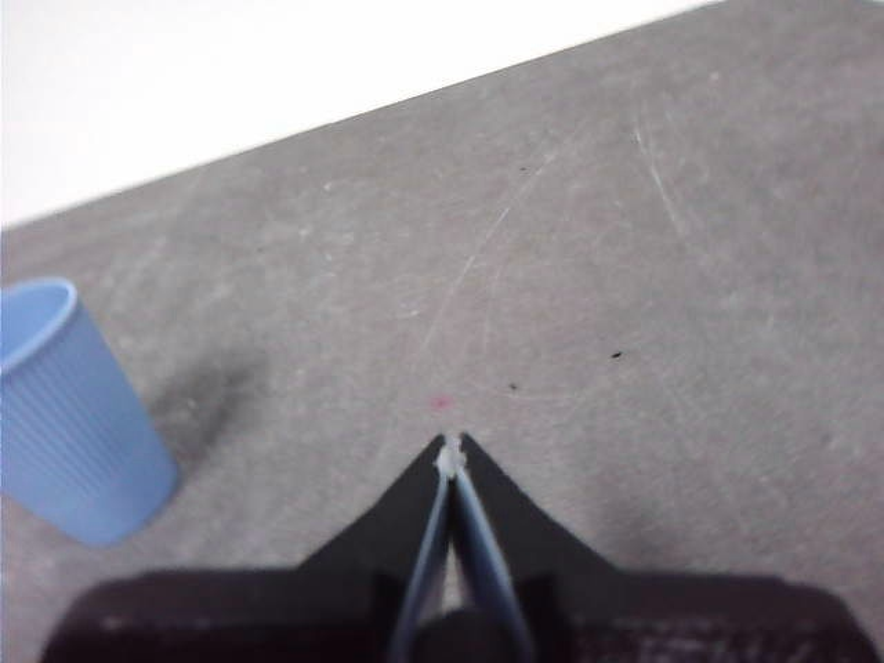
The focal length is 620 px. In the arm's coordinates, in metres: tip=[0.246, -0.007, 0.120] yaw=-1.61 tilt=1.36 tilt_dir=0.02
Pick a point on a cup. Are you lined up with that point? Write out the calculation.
Cup: pixel (62, 416)
Spot straight below the gripper: below the image
Offset right in the image ≈ -0.170 m
Offset up in the image ≈ 0.093 m
Image right, in the arm's axes = (cos(yaw), sin(yaw)) = (cos(-1.61), sin(-1.61)) = (-0.039, -0.999)
Image up, in the arm's axes = (-sin(yaw), cos(yaw)) = (0.999, -0.039)
Move = offset right × image right + offset up × image up = -0.170 × (-0.039, -0.999) + 0.093 × (0.999, -0.039) = (0.100, 0.166) m
New position = tip + move = (0.246, -0.007) + (0.100, 0.166) = (0.346, 0.159) m
Length of the move = √(0.100² + 0.166²) = 0.194 m
Lined up (within 0.02 m)? 0.194 ≥ 0.02, so no
